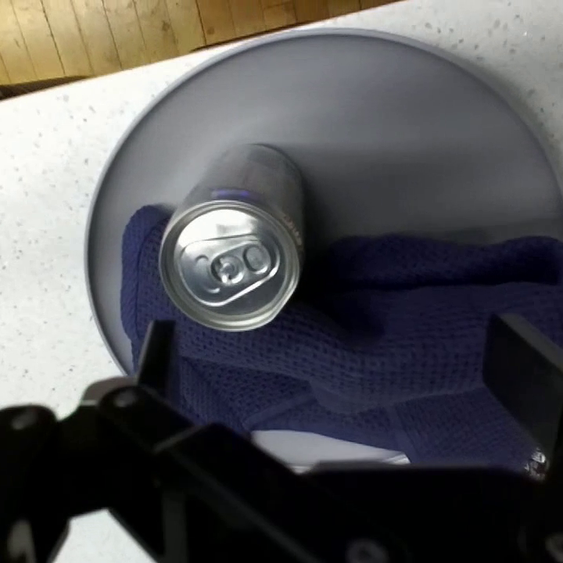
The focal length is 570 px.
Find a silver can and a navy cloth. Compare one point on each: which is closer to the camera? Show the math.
Silver can: pixel (231, 247), depth ≈ 21.5 cm
Navy cloth: pixel (356, 372), depth ≈ 24.3 cm
Compare the depths: 21.5 < 24.3
Closer: silver can
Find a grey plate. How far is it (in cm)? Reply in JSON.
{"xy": [416, 151], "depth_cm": 29.4}
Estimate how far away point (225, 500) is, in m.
0.081
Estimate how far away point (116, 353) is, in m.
0.350
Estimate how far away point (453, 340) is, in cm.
23.4
